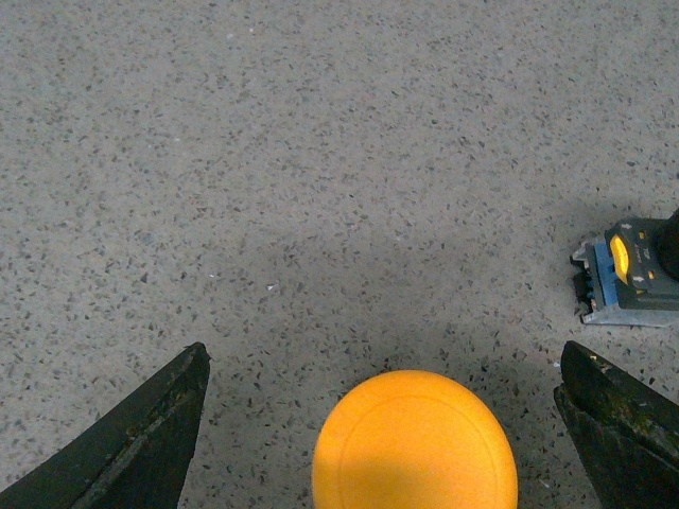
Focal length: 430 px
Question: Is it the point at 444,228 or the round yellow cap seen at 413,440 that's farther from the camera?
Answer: point at 444,228

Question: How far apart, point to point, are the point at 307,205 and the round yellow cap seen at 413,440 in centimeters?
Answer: 12.0

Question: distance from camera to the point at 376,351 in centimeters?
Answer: 15.6

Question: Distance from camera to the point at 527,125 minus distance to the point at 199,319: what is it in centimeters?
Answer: 3.8

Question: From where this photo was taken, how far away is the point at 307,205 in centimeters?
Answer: 18.0

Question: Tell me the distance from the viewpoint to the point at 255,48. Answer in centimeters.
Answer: 21.6

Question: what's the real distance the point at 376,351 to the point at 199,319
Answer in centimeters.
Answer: 6.7

